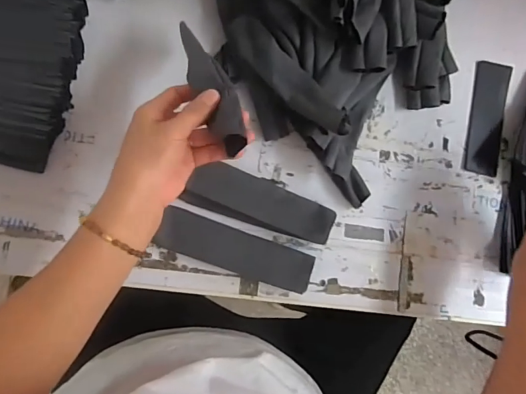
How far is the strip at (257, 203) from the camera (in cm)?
49.3
